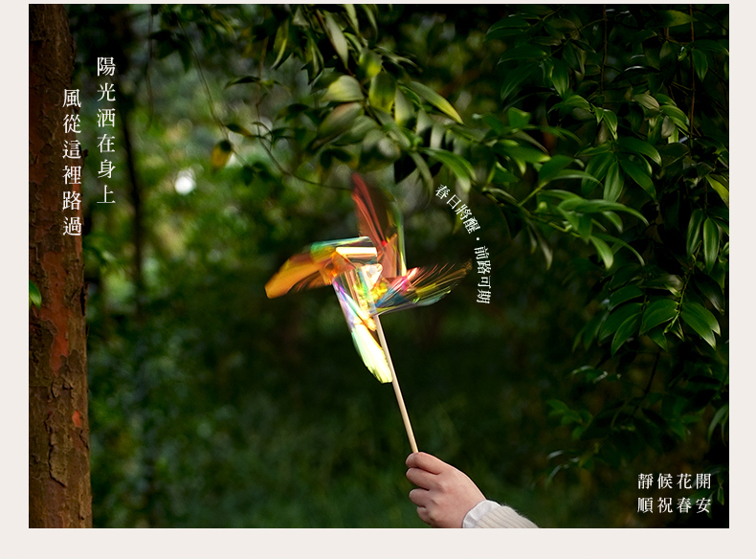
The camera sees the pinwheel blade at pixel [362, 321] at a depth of 94.2 cm.
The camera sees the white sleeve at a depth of 88.3 cm.
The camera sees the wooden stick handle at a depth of 89.6 cm.
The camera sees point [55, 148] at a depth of 99.9 cm.
